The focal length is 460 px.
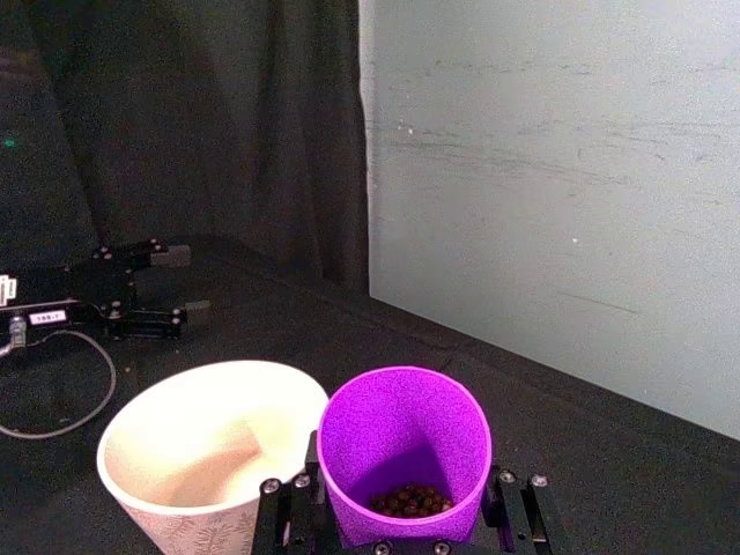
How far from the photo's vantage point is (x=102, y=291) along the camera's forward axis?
0.352 metres

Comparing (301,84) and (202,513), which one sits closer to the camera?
(202,513)

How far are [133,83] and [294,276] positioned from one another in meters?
0.420

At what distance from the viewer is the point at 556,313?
75.4 centimetres

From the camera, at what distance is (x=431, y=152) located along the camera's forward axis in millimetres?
822

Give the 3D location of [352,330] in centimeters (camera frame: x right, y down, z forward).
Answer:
(-2.0, 6.0, 53.0)

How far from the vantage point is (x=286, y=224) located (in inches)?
36.74

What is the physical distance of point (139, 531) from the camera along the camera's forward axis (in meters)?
0.294

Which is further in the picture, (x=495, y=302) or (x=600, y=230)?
(x=495, y=302)

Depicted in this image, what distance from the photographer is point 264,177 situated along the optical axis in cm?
88.2

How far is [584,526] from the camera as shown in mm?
299

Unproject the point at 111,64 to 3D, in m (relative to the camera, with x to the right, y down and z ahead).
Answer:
(-0.405, -0.338, 0.710)

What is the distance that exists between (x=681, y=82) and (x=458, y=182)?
34.4 cm

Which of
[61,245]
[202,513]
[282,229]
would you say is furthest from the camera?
[282,229]

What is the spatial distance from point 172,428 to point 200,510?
0.114 meters

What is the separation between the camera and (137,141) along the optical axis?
2.512 feet

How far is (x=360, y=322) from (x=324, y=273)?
45.1 cm
